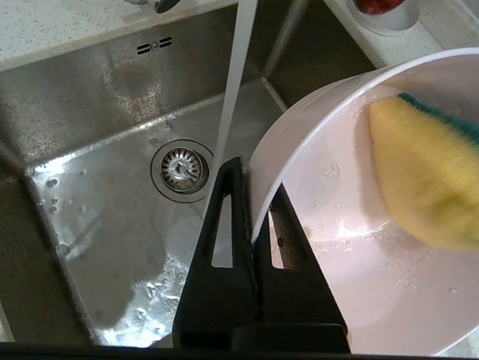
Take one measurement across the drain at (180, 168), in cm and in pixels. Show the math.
Actual span ≈ 11.3 cm
Edges: (175, 201), (185, 139)
Span in pixels = sqrt((185 - 175)^2 + (201 - 139)^2) = 63 px
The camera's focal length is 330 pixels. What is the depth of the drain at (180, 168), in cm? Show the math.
Depth = focal length * actual span / span in pixels = 330 * 11.3 / 63 = 59.2 cm
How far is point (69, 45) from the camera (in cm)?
35.8
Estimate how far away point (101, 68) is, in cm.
40.9
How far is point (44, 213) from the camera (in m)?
0.493
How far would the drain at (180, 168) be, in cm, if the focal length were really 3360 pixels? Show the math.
Depth = focal length * actual span / span in pixels = 3360 * 11.3 / 63 = 602.7 cm
